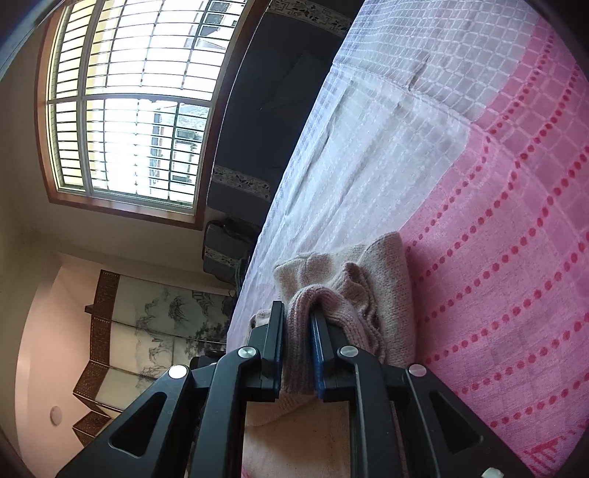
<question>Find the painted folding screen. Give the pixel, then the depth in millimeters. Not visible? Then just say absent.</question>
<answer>[147, 331], 1728 mm</answer>
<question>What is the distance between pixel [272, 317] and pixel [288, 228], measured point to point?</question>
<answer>Roughly 237 mm.</answer>
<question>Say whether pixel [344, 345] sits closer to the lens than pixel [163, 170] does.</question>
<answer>yes</answer>
